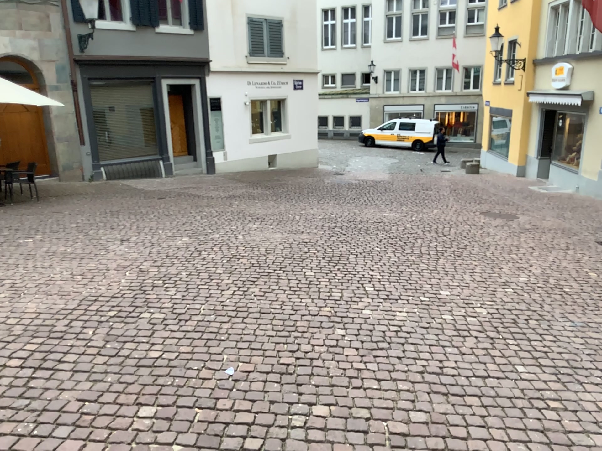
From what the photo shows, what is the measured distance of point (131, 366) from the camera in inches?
124

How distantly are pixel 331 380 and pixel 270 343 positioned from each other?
0.66 meters

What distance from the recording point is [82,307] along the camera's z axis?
4.12 metres

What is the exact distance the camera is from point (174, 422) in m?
2.56

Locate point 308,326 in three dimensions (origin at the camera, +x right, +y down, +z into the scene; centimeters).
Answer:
(10, 80, 394)

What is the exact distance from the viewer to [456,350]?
362 centimetres

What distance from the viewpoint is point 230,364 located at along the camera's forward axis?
10.6 ft

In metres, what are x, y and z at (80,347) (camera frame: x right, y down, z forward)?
(-1.46, 0.83, 3.37)

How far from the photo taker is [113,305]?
420 cm

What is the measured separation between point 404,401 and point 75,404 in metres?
1.83

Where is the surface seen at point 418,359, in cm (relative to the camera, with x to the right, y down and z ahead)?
(85, 93, 344)

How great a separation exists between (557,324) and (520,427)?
1969 mm

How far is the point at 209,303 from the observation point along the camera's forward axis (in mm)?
4375

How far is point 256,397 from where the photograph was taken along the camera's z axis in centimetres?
285

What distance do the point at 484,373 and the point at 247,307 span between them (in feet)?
6.46

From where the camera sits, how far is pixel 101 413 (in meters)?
2.61
